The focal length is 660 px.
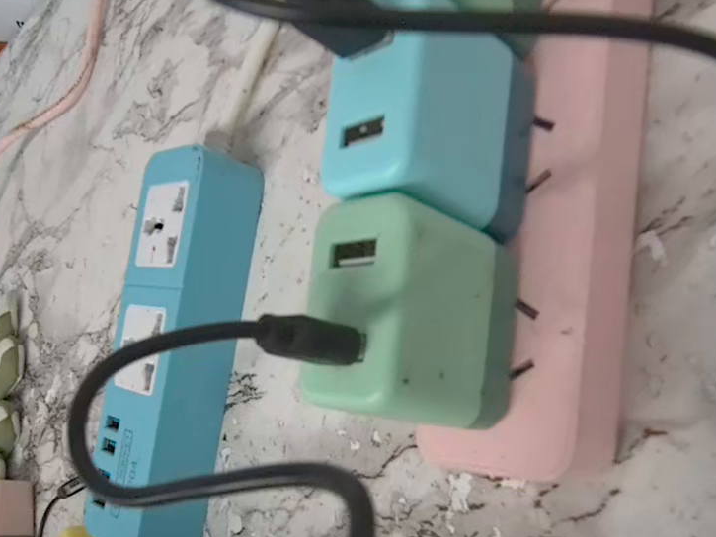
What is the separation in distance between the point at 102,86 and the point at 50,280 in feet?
0.395

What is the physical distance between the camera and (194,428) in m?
0.261

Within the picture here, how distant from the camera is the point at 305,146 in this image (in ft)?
0.896

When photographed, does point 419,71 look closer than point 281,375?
Yes

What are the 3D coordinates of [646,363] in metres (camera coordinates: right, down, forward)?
(0.069, 0.022, 0.162)

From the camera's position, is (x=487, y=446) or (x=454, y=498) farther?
(x=454, y=498)

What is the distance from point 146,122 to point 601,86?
0.279m

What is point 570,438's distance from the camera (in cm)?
14.3

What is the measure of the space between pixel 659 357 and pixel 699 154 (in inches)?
1.81

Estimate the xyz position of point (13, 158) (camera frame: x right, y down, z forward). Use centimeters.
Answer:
(-27.6, -7.9, 53.3)

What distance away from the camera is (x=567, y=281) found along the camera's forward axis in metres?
0.152

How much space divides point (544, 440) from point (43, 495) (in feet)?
1.116

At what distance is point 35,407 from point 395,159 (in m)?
0.365

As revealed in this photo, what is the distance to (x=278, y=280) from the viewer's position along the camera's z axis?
266 millimetres

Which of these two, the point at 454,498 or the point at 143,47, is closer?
the point at 454,498

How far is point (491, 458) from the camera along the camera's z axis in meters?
0.153

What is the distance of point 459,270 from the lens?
142 mm

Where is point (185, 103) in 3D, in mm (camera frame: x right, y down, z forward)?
(-89, -76, 350)

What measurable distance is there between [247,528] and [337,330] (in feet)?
0.497

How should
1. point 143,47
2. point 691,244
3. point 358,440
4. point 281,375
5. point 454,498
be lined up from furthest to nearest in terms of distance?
point 143,47 → point 281,375 → point 358,440 → point 454,498 → point 691,244

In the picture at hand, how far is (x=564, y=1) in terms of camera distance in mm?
171

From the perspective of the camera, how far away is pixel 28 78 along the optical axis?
1.770ft

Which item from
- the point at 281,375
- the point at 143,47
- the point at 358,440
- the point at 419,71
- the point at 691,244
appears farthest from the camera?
the point at 143,47
